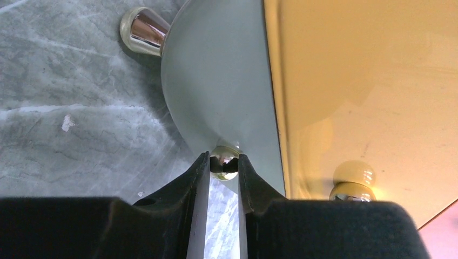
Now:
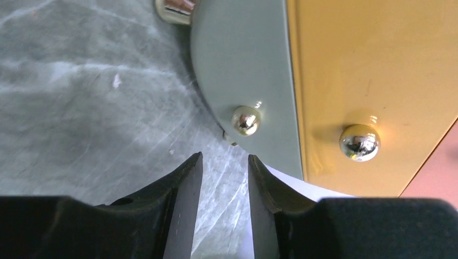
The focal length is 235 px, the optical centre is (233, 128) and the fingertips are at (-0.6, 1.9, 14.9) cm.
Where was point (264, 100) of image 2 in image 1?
[246, 143]
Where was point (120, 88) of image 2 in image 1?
[72, 131]
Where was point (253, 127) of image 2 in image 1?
[233, 173]
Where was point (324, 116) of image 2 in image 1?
[313, 169]
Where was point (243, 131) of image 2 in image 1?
[221, 176]
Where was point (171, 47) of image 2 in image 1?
[141, 78]
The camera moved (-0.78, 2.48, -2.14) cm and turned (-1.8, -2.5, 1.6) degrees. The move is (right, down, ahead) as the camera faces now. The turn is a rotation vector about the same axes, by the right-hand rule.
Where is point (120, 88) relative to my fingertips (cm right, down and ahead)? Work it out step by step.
Match in image 1: (72, 131)
Lens distortion: small
Corrected for the turn = (72, 131) rotated by (1.8, 2.5, -1.6) degrees = (87, 128)
Parallax in y = 128 - 88 = 40 px
Pixels from centre = 128 - 128 = 0 px
Depth = (focal length × move down - pixels from centre × move ahead) / parallax = (235 × 2.48 - 0 × (-2.14)) / 40 = (582.8 - 0) / 40 = 582.8 / 40 = 14.6 cm
Right of the camera = (x - centre x) × depth / focal length = (120 - 233) × 14.6 / 235 = -7.0 cm
Down from the camera = (y - centre y) × depth / focal length = (88 - 128) × 14.6 / 235 = -2.5 cm
From the fingertips = (right, down, depth) - fingertips = (-7.0, -2.5, 14.6) - (-0.6, 1.9, 14.9) = (-6.4, -4.4, -0.3) cm
Between the fingers? no
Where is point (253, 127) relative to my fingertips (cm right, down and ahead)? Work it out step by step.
Match in image 1: (233, 173)
Lens distortion: small
Corrected for the turn = (233, 173) rotated by (1.8, 2.5, -1.6) degrees = (244, 165)
Parallax in y = 165 - 127 = 38 px
Pixels from centre = 165 - 128 = 37 px
Depth = (focal length × move down - pixels from centre × move ahead) / parallax = (235 × 2.48 - 37 × (-2.14)) / 38 = (582.8 - (-79.18)) / 38 = 661.98 / 38 = 17.4 cm
Right of the camera = (x - centre x) × depth / focal length = (253 - 233) × 17.4 / 235 = 1.5 cm
Down from the camera = (y - centre y) × depth / focal length = (127 - 128) × 17.4 / 235 = -0.1 cm
From the fingertips = (right, down, depth) - fingertips = (1.5, -0.1, 17.4) - (-0.6, 1.9, 14.9) = (2.1, -2.0, 2.5) cm
Between the fingers? no
